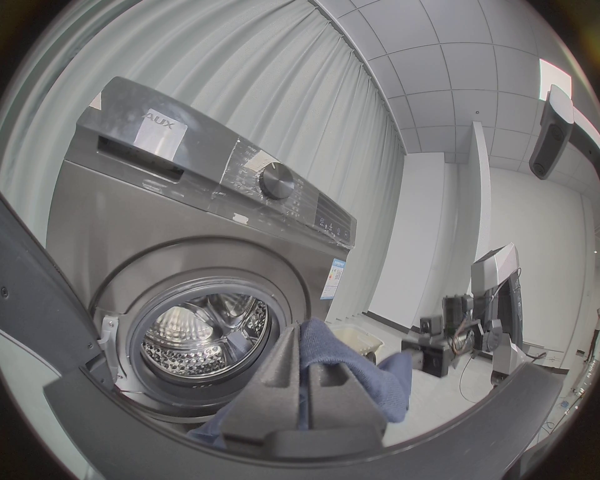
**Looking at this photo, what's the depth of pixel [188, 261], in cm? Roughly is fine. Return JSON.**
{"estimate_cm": 20}

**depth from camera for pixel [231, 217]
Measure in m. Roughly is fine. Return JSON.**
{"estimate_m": 0.22}

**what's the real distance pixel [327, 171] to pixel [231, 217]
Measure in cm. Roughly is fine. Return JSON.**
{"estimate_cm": 108}

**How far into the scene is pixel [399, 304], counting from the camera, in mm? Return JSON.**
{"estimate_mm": 1989}

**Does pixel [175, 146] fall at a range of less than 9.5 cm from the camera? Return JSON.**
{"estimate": false}

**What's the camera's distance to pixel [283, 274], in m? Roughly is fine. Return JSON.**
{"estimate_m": 0.32}

